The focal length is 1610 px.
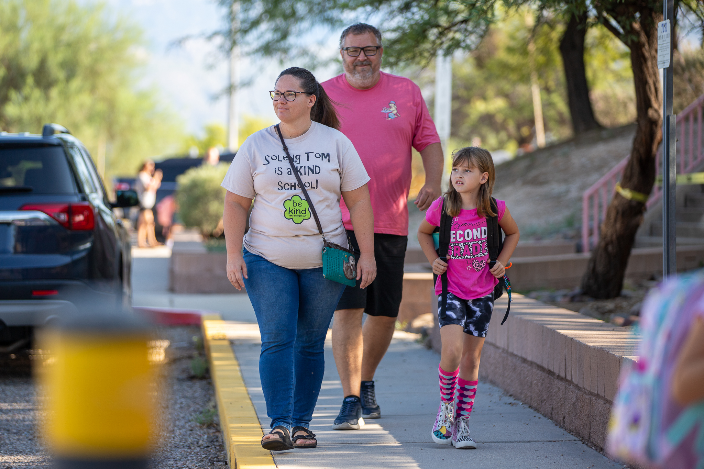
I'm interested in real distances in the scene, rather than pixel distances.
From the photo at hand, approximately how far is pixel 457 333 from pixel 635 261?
1227 centimetres

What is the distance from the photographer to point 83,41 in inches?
2788

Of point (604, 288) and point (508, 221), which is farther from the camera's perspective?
point (604, 288)

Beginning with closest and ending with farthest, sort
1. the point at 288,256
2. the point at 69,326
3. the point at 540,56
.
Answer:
the point at 69,326 → the point at 288,256 → the point at 540,56

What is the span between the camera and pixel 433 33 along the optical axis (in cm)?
1468

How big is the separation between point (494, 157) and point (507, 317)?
4574 centimetres

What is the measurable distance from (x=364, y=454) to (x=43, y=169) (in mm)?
4696

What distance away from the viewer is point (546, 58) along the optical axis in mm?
40344

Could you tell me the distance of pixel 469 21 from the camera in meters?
13.5

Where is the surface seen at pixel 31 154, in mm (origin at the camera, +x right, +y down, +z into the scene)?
(-2332, -585, 11719)

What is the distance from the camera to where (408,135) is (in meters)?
8.95

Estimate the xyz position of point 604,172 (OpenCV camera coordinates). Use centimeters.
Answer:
(466, -114, 2975)

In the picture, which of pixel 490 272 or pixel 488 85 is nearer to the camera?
pixel 490 272

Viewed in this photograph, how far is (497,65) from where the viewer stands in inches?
2039

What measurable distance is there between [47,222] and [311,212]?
13.6ft

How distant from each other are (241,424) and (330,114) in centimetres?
172

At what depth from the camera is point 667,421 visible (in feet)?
11.0

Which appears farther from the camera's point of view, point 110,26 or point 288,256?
point 110,26

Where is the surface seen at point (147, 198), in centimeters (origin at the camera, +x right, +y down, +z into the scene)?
(-427, -75, 3372)

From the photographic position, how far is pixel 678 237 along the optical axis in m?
22.7

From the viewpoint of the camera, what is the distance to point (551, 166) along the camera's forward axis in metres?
33.2

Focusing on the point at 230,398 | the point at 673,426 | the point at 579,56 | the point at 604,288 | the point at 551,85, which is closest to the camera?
the point at 673,426

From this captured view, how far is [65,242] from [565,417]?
420 centimetres
